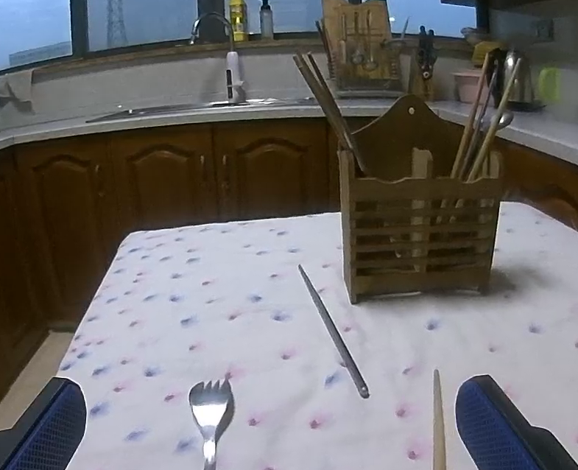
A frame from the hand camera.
- Give a pixel on the slatted wooden holder, and its distance along the optical axis in m. Not visible? Then just say "missing".
- (419, 231), 0.41 m
- distance camera pixel (18, 213)
Tell me briefly.
- Depth: 1.39 m.
- What distance is pixel (319, 56) from the camera at? Answer in a sentence.
- It's about 1.80 m away.
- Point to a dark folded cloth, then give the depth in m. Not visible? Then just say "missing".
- missing
- Give me the range from the camera to the thin metal chopstick. Answer in a sentence. Not visible? Then just say "missing".
- The depth is 0.38 m.
